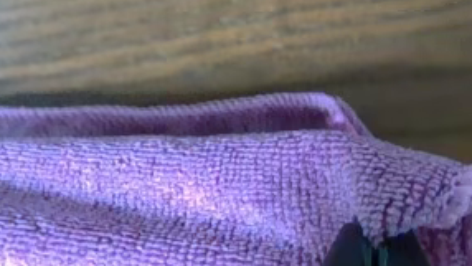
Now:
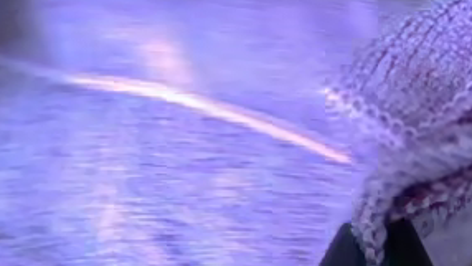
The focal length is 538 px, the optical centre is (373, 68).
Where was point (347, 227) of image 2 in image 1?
on the gripper
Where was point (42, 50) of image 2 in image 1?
out of view
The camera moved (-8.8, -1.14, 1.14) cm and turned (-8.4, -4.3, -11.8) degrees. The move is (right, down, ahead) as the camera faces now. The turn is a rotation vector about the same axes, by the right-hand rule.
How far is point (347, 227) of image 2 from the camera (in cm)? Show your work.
In image 1: it moves with the camera, so can't triangulate
Depth by eye ≈ 8.9 cm
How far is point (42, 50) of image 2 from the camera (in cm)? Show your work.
In image 1: out of view, so can't triangulate
Depth by eye ≈ 17.6 cm
